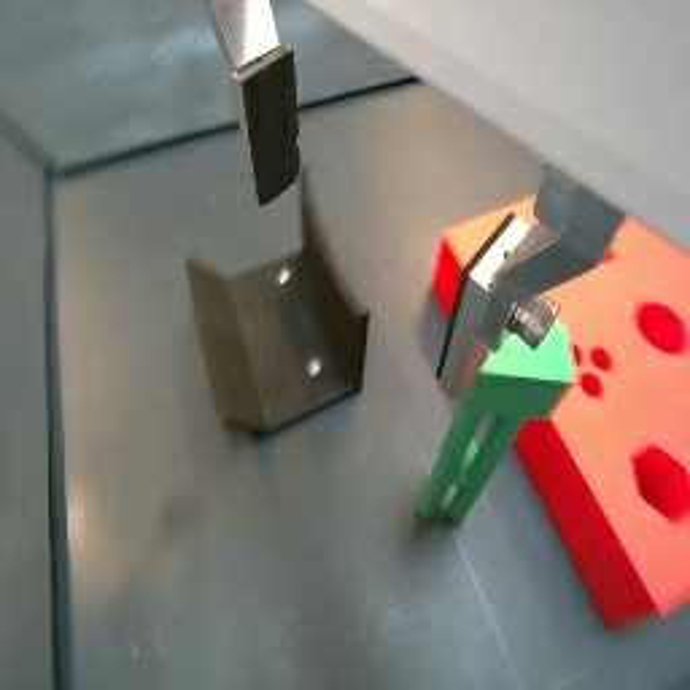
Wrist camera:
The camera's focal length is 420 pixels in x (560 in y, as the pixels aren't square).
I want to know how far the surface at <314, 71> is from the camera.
~19.3 inches.

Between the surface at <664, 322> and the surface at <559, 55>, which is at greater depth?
The surface at <664, 322>.

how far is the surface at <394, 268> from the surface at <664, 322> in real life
~8.3 inches.

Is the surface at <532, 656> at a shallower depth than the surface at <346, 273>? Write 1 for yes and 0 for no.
1

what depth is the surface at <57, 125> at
~17.1 inches.

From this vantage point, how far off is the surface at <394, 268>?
~15.4 inches.

